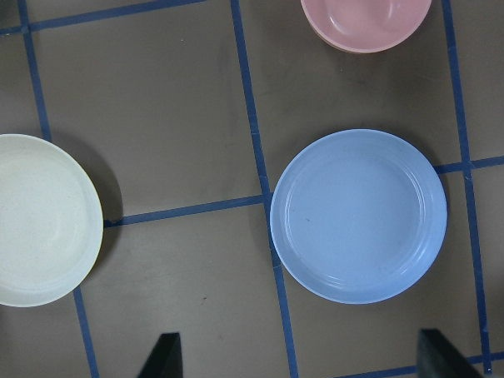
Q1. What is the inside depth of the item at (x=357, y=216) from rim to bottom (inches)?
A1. 0.6 inches

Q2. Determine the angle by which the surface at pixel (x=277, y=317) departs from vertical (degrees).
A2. 90 degrees

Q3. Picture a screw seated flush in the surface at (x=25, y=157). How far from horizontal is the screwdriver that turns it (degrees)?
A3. 64 degrees

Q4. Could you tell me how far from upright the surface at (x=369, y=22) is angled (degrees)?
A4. 81 degrees

